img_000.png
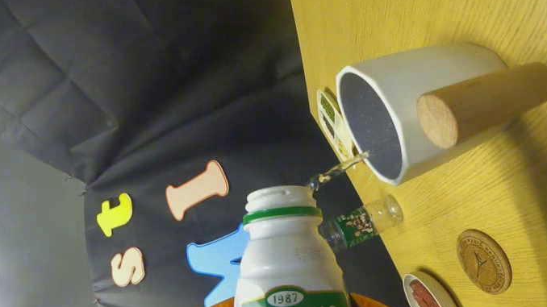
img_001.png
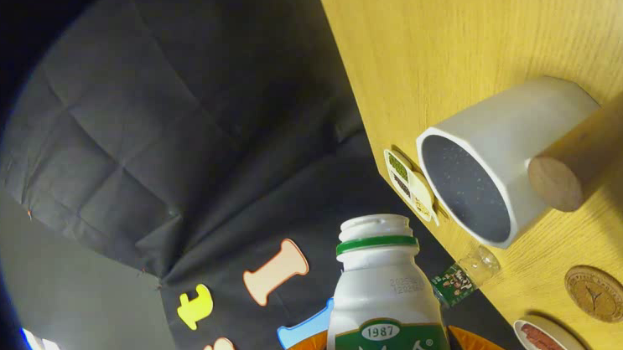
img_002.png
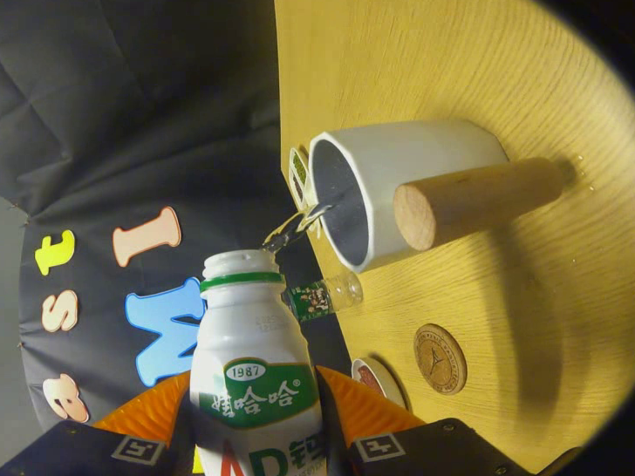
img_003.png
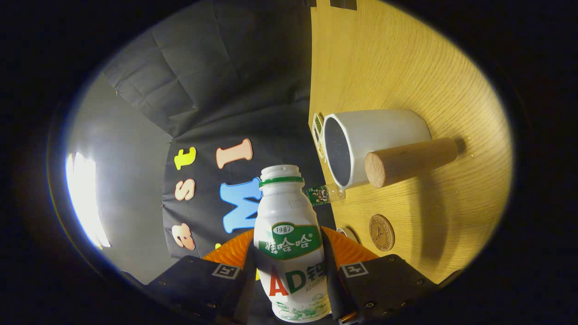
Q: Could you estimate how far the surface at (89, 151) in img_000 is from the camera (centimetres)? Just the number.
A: 100.5
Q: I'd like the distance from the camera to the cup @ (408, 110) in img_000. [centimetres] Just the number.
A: 9.5
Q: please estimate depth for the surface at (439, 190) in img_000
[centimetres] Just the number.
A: 25.8
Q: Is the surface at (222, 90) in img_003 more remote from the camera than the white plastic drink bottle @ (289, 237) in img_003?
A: Yes.
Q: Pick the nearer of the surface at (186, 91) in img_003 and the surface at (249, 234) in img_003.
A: surface at (249, 234) in img_003
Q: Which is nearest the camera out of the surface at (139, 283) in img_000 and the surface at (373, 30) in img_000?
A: surface at (373, 30) in img_000
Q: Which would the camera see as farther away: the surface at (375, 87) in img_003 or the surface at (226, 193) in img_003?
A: surface at (226, 193) in img_003
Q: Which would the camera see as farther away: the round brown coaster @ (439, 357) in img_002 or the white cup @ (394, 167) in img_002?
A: round brown coaster
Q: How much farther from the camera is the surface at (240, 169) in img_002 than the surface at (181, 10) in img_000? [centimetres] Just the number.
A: 34.9
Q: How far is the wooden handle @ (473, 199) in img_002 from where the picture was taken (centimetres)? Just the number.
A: 6.8
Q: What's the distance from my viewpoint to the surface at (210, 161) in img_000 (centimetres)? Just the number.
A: 106.2
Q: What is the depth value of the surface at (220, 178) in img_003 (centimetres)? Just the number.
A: 92.5
